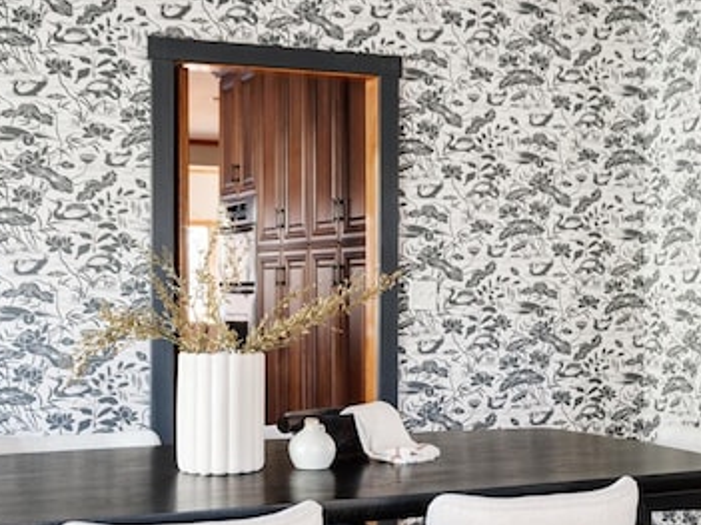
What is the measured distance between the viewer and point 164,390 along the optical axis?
4679mm

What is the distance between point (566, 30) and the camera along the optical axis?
211 inches

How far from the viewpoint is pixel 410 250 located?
510cm

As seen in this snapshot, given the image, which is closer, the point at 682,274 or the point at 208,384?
the point at 208,384

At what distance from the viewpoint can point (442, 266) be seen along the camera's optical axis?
5.15 metres

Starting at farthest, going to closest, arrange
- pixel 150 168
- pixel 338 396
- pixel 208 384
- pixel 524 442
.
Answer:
pixel 338 396 → pixel 150 168 → pixel 524 442 → pixel 208 384

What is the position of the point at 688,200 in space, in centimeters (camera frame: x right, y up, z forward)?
(152, 28, 522)

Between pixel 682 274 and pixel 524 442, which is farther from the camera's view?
pixel 682 274

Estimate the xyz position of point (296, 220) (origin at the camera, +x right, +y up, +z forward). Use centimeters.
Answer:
(-28, 22, 625)

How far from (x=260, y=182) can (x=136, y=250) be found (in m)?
2.13

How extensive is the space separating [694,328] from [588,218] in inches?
27.5

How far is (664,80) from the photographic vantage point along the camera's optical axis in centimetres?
538

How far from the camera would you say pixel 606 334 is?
544 centimetres

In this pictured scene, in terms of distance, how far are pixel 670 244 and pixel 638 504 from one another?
299 cm

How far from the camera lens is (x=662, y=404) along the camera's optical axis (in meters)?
5.38

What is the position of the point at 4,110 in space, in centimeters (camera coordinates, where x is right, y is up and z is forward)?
(-129, 57, 451)

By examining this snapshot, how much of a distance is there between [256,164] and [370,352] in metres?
2.06

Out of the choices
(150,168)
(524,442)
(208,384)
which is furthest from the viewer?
(150,168)

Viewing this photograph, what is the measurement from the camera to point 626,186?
216 inches

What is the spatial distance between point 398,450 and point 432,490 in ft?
1.48

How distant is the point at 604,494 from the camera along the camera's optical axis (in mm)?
2326

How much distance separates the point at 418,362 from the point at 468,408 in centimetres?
32

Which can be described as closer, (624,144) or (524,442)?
(524,442)
